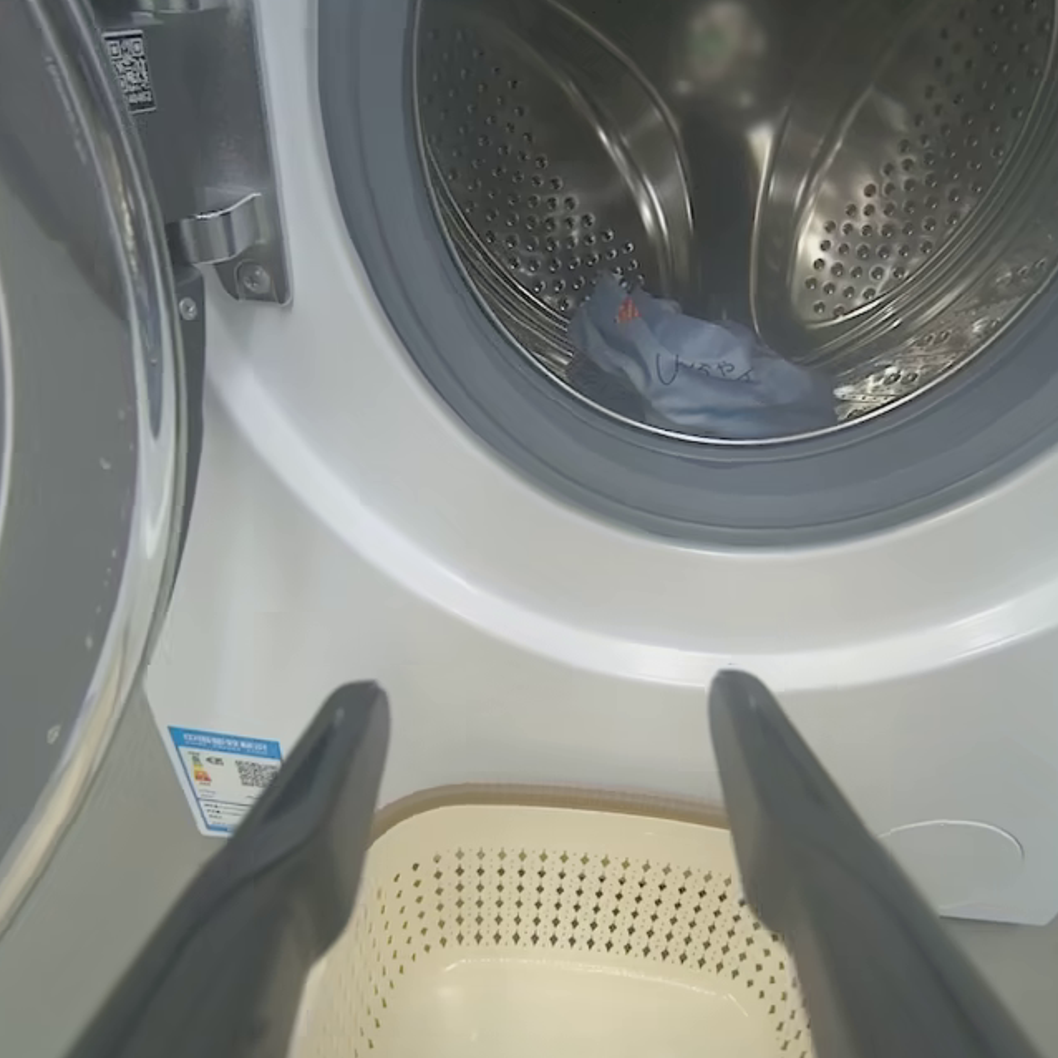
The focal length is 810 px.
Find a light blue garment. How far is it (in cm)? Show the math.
Location: (723, 392)
Edge pixels: (572, 326), (827, 424)
Size in the image = sqrt((827 - 572)^2 + (424 - 326)^2) = 273 px
Actual size: about 14.9 cm
Depth = focal length * actual size / size in the image = 810 * 14.9 / 273 = 44.2 cm
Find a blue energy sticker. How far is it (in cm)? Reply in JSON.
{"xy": [229, 765], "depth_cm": 47.2}
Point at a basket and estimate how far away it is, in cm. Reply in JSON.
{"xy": [553, 1022], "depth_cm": 48.1}
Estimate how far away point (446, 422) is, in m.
0.34
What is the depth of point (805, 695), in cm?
40.5
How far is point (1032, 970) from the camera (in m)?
0.51
